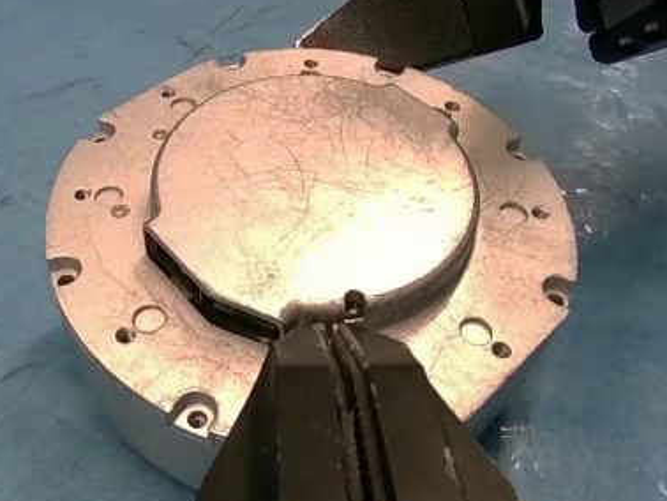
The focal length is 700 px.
What's the distance to the closed lid near 318,198 from the camera position? [centimeters] Roughly is fine. -> 12 cm
The spot at pixel 223,23 vs the spot at pixel 73,427, which is nearer the lens? -> the spot at pixel 73,427
i need the depth for the spot at pixel 143,22
[centimeters] Roughly is fine. -> 30 cm
So which is further, the spot at pixel 214,82 or the spot at pixel 262,205? -> the spot at pixel 214,82
Work out how far the spot at pixel 251,96 is from the camera's viewpoint. [centimeters] Roughly is fine. -> 14 cm
How far from the camera would you say the spot at pixel 173,344 is? [centimeters] Roughly is fine. -> 11 cm
